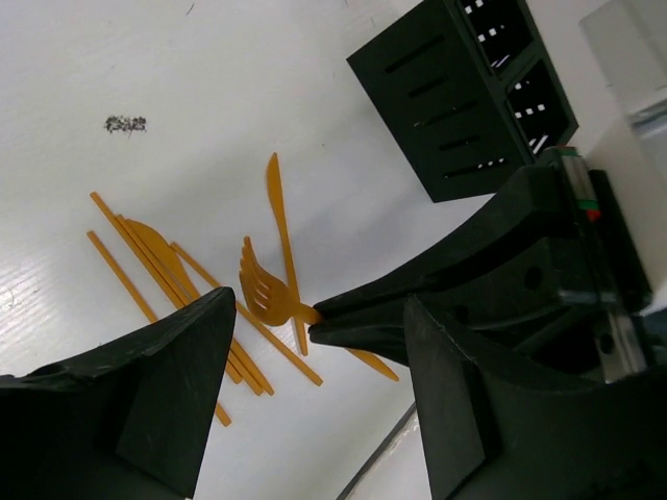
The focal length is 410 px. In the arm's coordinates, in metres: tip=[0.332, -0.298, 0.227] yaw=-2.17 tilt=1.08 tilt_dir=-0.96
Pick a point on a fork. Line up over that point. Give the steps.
Fork: at (266, 286)
Going straight down, the gripper lands at: (275, 297)
Gap right in the picture ≈ -0.004 m
Gap up in the picture ≈ 0.004 m
Picture right, in the arm's axes = (cos(yaw), sin(yaw)) = (cos(-2.17), sin(-2.17)) = (-0.564, -0.826)
Picture up, in the arm's axes = (-sin(yaw), cos(yaw)) = (0.826, -0.564)
Move = gap right · picture right + gap up · picture up = -0.004 · (-0.564, -0.826) + 0.004 · (0.826, -0.564) = (0.006, 0.001) m
New position = tip + move = (0.332, -0.298) + (0.006, 0.001) = (0.338, -0.297) m
Distance to move = √(0.006² + 0.001²) = 0.006 m
Already lined up (within 0.02 m)? 0.006 < 0.02, so yes
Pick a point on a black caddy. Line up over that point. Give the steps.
Black caddy: at (459, 94)
Going straight down, the gripper lands at: (275, 297)
Gap right in the picture ≈ 0.203 m
Gap up in the picture ≈ 0.176 m
Picture right, in the arm's axes = (cos(yaw), sin(yaw)) = (cos(-2.17), sin(-2.17)) = (-0.564, -0.826)
Picture up, in the arm's axes = (-sin(yaw), cos(yaw)) = (0.826, -0.564)
Move = gap right · picture right + gap up · picture up = 0.203 · (-0.564, -0.826) + 0.176 · (0.826, -0.564) = (0.031, -0.267) m
New position = tip + move = (0.332, -0.298) + (0.031, -0.267) = (0.363, -0.565) m
Distance to move = √(0.031² + (-0.267)²) = 0.269 m
Already lined up (within 0.02 m)? 0.269 ≥ 0.02, so no
